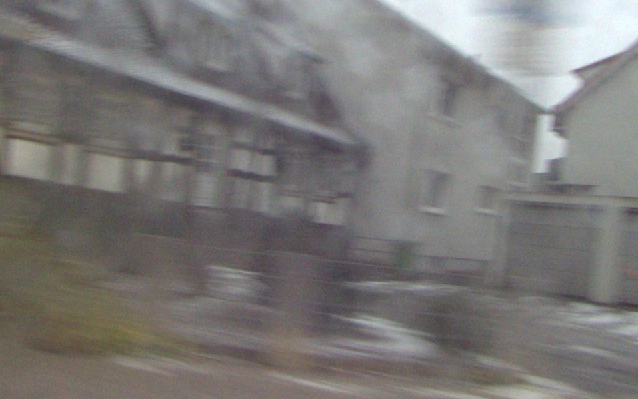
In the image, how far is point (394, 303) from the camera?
25.0 feet

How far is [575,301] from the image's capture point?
15.9 metres

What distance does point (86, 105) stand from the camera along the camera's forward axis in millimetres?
13348

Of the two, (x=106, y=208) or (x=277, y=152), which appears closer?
(x=106, y=208)

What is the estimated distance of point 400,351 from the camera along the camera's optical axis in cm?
696

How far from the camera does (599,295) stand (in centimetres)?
1597

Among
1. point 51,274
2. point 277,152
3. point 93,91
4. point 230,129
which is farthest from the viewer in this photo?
point 277,152

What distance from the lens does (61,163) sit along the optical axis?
13017 mm

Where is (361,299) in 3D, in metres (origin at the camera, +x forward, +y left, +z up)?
(7.68, -0.51, -1.13)

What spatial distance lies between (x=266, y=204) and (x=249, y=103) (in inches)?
102

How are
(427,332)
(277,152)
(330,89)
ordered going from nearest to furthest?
(427,332)
(277,152)
(330,89)

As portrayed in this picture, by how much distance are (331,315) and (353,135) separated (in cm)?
1375

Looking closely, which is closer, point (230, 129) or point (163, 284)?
point (163, 284)

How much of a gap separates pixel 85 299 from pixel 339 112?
53.3 ft

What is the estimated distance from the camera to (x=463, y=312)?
6.84 metres

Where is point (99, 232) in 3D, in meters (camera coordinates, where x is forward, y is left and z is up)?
(13.56, 4.50, -0.66)

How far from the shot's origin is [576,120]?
32.8 m

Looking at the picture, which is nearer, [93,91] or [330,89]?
[93,91]

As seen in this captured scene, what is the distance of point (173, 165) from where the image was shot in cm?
1521

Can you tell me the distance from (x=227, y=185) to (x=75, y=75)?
4583mm

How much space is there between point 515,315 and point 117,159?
991cm

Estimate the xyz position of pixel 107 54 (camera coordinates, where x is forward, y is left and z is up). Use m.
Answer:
(13.87, 4.40, 2.88)

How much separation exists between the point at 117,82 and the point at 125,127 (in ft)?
3.02
